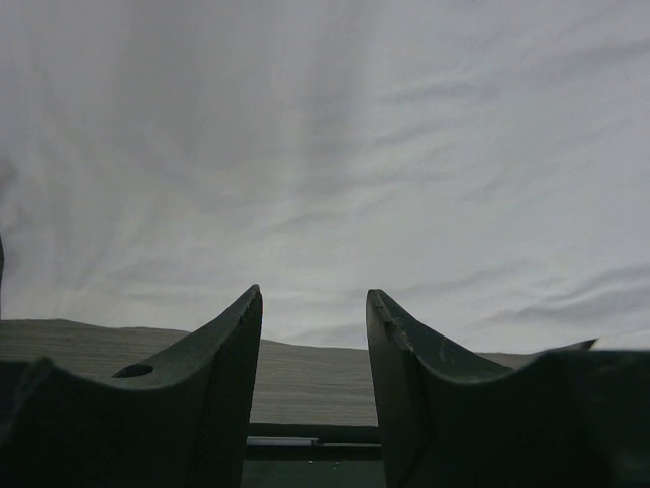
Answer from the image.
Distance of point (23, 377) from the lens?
approximately 0.033 meters
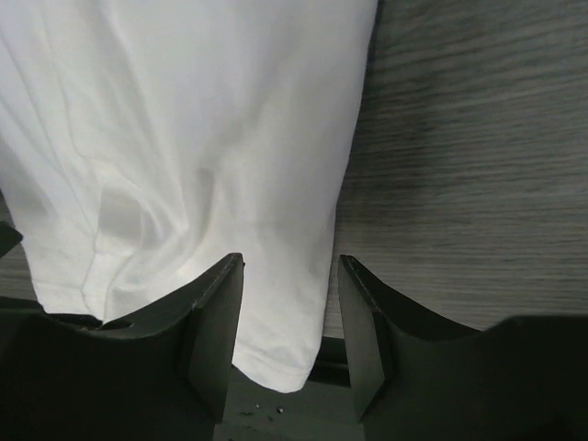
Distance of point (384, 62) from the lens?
approximately 0.122 meters
